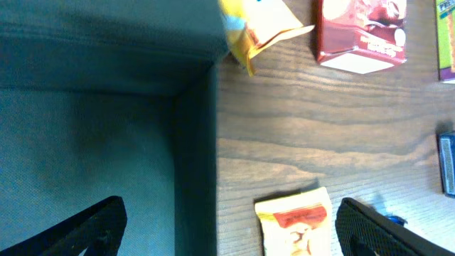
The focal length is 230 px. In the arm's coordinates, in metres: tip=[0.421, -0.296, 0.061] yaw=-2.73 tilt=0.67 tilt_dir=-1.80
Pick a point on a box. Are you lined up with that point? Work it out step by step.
Box: at (362, 35)
Where the gripper would land if lowered vertically: (185, 183)
Offset right in the image: about 0.123 m
Offset up in the image: about 0.111 m
Image right, in the arm's axes = (cos(yaw), sin(yaw)) = (cos(-2.73), sin(-2.73)) = (-0.916, -0.400)
Image up, in the arm's axes = (-sin(yaw), cos(yaw)) = (0.400, -0.916)
Move = offset right * image right + offset up * image up = 0.123 * (-0.916, -0.400) + 0.111 * (0.400, -0.916) = (-0.068, -0.151) m
Goal = tip + move = (0.421, -0.296) + (-0.068, -0.151) = (0.353, -0.447) m
Distance to move = sqrt((-0.068)^2 + (-0.151)^2) = 0.166 m
Lined up (within 0.02 m)? 0.166 >= 0.02, so no
